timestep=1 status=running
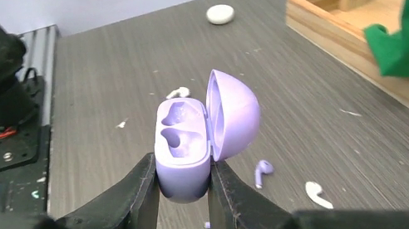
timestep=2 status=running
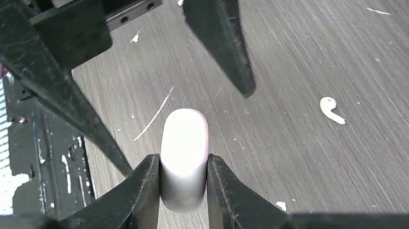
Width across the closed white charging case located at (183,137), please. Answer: My estimate is 1.9 centimetres.
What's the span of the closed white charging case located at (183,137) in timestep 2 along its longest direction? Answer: Estimated 4.5 centimetres.
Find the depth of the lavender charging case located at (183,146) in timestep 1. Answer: It's roughly 12.0 centimetres from the lens.
